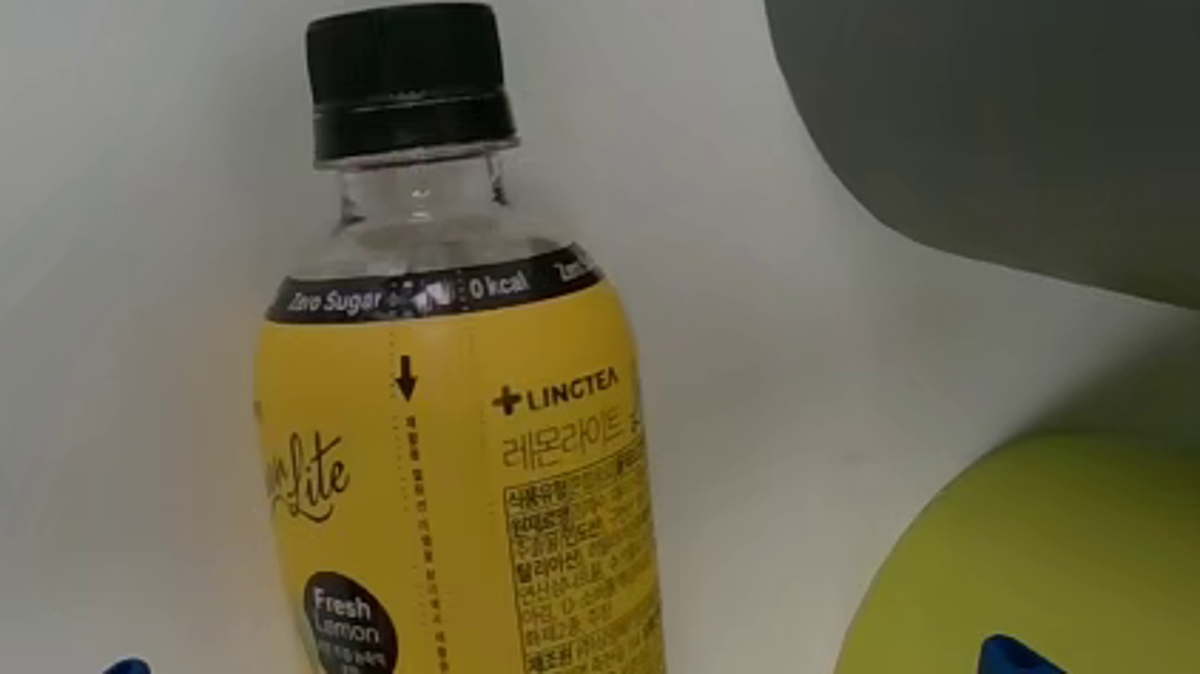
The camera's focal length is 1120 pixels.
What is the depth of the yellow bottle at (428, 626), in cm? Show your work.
Real size ≈ 5.7 cm
Edges: (302, 644), (656, 594)
Apparent size = √((656 − 302)² + (644 − 594)²) = 358 px
Depth = focal length × real size / apparent size = 1120 × 5.7 / 358 = 17.8 cm
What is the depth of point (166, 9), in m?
0.186
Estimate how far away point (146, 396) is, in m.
0.194
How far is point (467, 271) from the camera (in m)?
0.161
